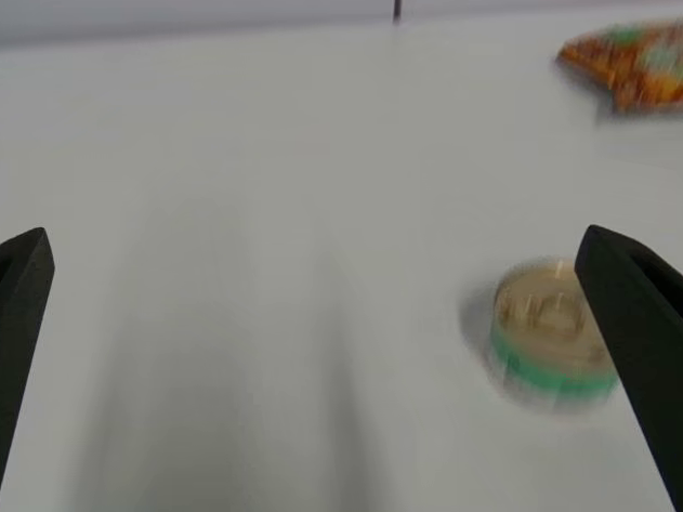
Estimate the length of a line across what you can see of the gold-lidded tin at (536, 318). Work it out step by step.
Actual span ≈ 6.5 cm
Edges: (516, 267), (569, 398)
Span in the image = √((569 - 516)² + (398 - 267)²) = 141 px
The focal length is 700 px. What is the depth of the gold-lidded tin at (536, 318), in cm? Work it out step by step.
Depth = focal length × actual span / span in the image = 700 × 6.5 / 141 = 32.3 cm
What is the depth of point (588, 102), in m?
0.492
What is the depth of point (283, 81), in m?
0.539
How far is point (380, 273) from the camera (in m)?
0.386
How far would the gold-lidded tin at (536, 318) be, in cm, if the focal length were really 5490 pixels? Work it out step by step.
Depth = focal length × actual span / span in the image = 5490 × 6.5 / 141 = 253.1 cm
